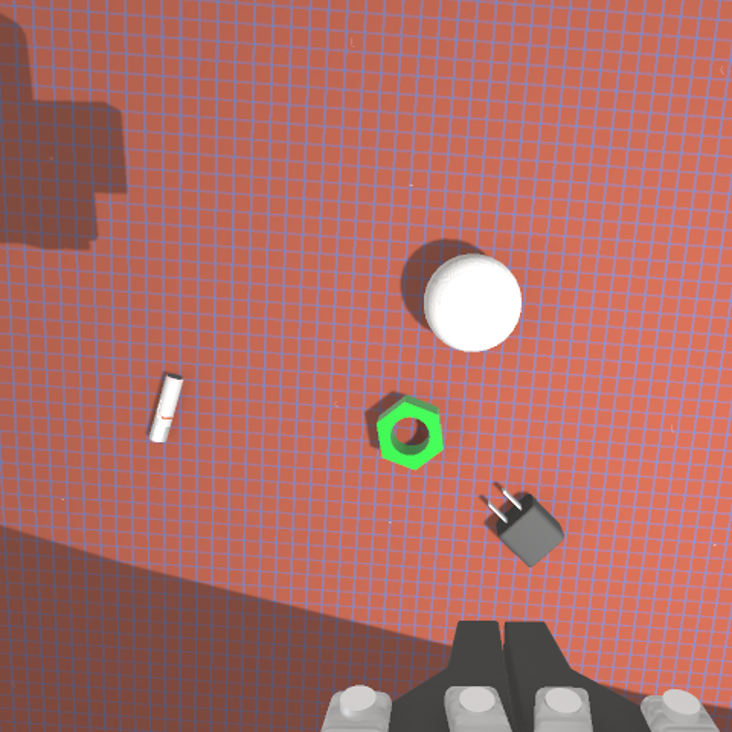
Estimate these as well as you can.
Question: Where does the battery sit, left or right, with respect to the gripper? Format: JSON
Answer: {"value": "left"}

Question: My hand camera: how far up or down to the ball from my aim? [cm] Format: JSON Count up as positive.
Answer: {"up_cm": 3.9}

Question: left shift needed to align gripper with the charger? Format: JSON
Answer: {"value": false}

Question: What direction, left or right, puts the gripper in line with point (363, 539)? Format: JSON
Answer: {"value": "left"}

Question: Tell me the sideways distance I'd have to cover to line up with the nut. [cm] Format: JSON Use signs: + is right.
Answer: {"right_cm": -3.3}

Question: Approach-axis distance from fingertips to the charger, please. [cm] Format: JSON
Answer: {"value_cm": 27.6}

